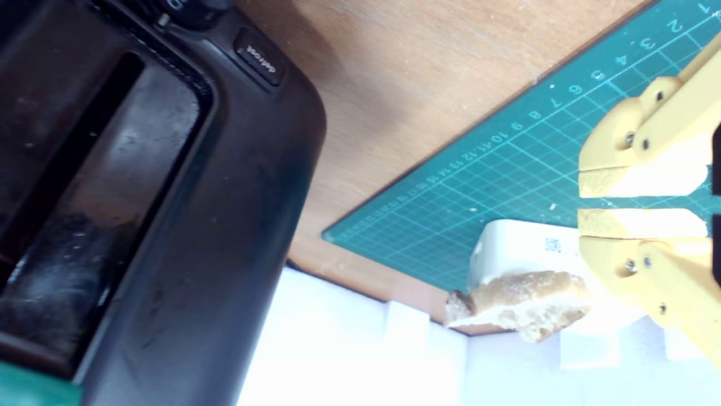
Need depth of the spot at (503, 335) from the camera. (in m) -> About 0.674m.
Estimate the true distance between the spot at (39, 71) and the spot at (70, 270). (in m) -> About 0.069m.
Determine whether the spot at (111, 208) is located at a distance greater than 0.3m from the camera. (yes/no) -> No.
